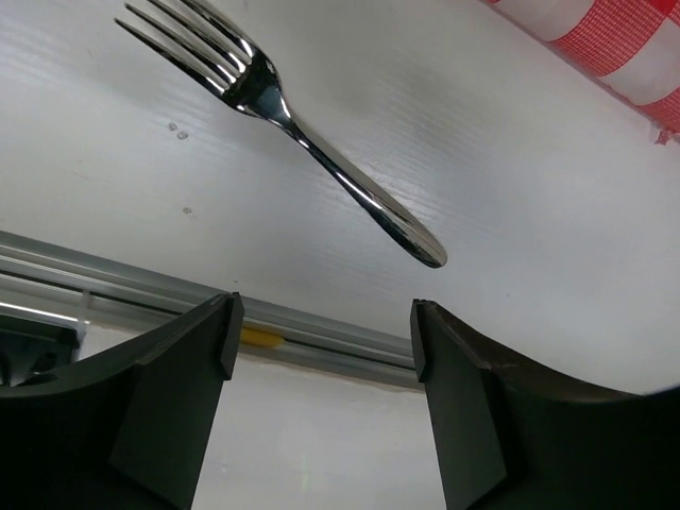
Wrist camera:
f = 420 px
the fork along-axis offset from the gripper tips - 3.2 inches
sideways alignment to the fork - 1.6 inches left
